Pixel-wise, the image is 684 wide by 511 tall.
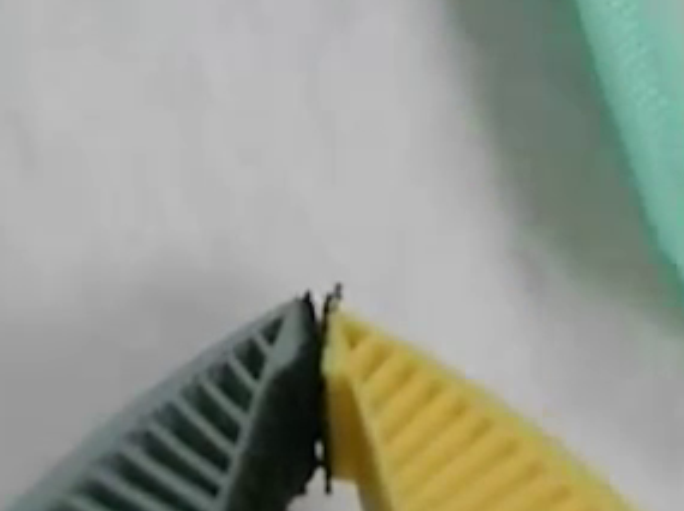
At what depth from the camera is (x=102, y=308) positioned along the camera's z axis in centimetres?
17.9

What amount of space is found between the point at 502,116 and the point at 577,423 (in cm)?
5.1

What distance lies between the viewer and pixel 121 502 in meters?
0.101

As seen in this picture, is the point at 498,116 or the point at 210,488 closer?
the point at 210,488

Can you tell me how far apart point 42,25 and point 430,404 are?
103 mm

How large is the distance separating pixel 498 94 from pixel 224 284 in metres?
0.054

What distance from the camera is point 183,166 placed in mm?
179

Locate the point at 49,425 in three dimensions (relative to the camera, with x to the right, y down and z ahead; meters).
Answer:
(-0.047, 0.027, 0.179)

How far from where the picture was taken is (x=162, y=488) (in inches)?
4.04

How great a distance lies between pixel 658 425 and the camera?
0.175m

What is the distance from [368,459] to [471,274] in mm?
68

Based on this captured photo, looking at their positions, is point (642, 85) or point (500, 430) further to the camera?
point (642, 85)

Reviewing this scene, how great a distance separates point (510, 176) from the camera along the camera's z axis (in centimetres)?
17.6

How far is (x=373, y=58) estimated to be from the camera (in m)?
0.177

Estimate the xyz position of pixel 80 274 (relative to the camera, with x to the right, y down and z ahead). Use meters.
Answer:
(-0.042, 0.003, 0.179)

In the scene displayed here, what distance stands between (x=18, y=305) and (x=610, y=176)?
99mm

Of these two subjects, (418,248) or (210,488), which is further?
(418,248)

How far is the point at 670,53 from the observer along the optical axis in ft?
0.531

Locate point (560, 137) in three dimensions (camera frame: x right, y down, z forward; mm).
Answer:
(36, -19, 175)

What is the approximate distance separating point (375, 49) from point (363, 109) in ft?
0.033

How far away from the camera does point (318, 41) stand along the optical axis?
0.177m
